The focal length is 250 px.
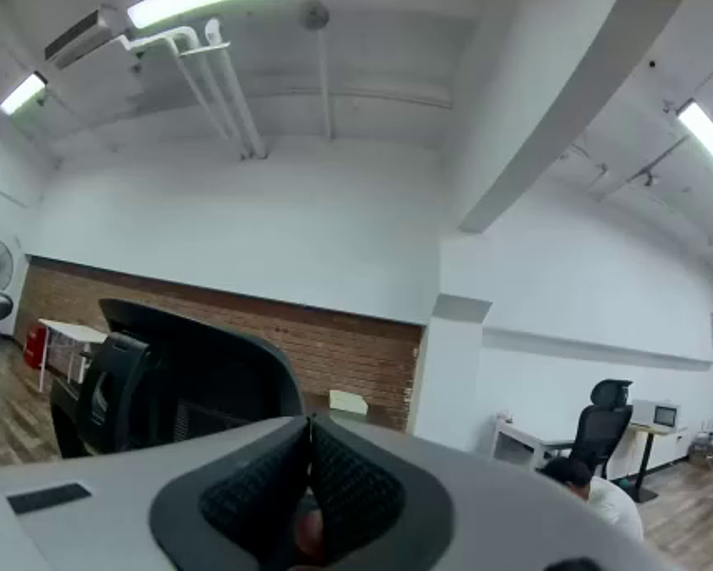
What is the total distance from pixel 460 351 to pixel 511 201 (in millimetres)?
1110

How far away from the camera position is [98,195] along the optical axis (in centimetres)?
213.1

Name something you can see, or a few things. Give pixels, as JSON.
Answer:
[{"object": "chair", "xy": [176, 370]}]

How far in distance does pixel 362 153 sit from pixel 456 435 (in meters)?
2.606

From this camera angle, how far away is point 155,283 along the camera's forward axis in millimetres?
2006

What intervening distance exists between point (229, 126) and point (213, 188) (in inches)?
24.54

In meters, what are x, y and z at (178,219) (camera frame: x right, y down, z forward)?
(-1.741, -0.678, 2.074)

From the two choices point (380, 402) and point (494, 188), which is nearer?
point (494, 188)

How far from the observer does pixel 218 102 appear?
166.0 cm

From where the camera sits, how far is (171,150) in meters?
2.316

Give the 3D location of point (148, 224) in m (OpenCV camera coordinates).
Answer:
(-2.132, -0.667, 2.048)

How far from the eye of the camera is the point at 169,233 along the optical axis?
2032 millimetres

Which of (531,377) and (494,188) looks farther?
(531,377)

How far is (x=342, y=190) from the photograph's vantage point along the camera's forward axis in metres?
2.226

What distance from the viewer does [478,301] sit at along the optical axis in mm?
1786

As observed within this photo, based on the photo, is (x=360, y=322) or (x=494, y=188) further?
(x=360, y=322)

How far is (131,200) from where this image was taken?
2120 mm

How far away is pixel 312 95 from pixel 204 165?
52.69 inches
